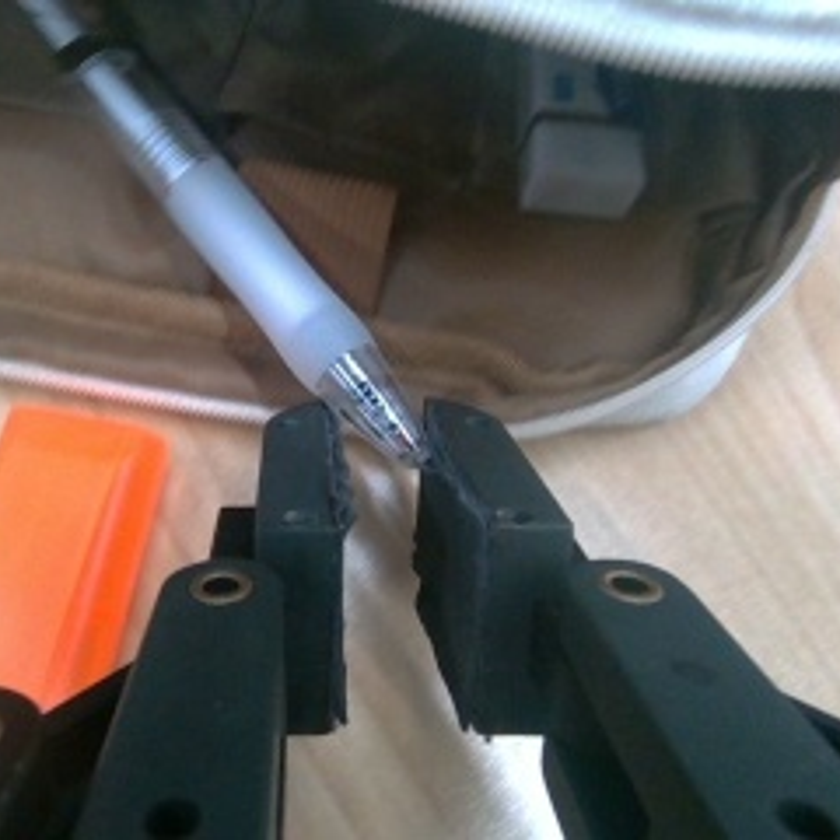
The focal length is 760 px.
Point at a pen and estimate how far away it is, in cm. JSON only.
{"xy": [271, 285], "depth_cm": 10.0}
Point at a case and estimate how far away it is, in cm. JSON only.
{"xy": [694, 372], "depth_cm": 11.1}
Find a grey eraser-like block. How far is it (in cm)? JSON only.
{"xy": [582, 166], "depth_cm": 12.2}
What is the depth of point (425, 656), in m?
0.11
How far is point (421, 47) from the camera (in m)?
0.14
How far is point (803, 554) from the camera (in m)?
0.12
